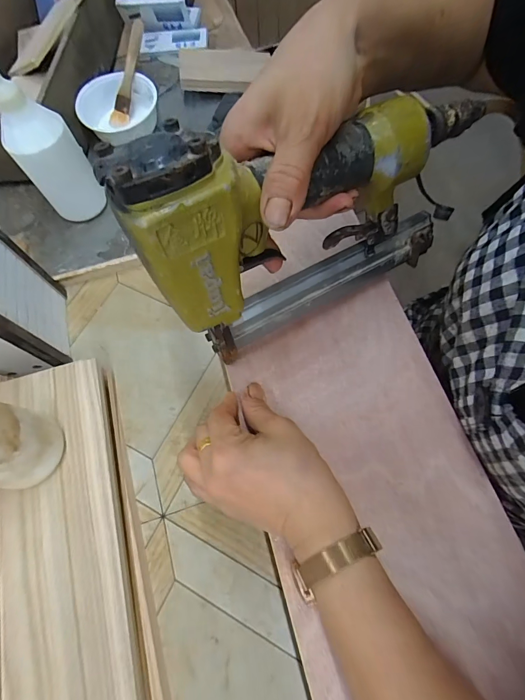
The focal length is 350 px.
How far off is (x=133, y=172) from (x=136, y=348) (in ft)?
0.92

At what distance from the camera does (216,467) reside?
216 millimetres

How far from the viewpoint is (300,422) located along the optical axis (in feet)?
0.92

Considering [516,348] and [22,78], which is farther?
[22,78]

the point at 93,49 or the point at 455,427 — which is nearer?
the point at 455,427

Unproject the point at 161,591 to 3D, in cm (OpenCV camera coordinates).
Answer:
(-9.3, 22.1, 31.8)

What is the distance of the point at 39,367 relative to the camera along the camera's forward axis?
0.38 meters

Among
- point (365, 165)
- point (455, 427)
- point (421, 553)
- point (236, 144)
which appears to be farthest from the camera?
point (455, 427)

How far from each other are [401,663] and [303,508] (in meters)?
0.08

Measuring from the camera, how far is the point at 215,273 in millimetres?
196

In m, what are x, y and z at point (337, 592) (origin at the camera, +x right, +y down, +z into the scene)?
(0.040, 0.129, 0.185)

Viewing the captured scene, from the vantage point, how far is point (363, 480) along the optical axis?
0.26 meters

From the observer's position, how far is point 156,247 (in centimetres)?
16.7

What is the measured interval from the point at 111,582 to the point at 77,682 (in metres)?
0.06

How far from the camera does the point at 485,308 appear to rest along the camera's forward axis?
240 mm

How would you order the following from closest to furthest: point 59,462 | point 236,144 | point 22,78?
point 236,144
point 59,462
point 22,78

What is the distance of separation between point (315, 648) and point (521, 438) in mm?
183

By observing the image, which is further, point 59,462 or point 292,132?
point 59,462

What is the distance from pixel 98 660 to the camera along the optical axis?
0.25 meters

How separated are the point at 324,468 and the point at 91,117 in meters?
0.60

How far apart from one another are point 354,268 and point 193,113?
18.06 inches

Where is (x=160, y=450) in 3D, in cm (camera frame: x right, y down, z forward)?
(-10.6, 10.4, 36.3)

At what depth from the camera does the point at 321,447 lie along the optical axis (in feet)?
0.89
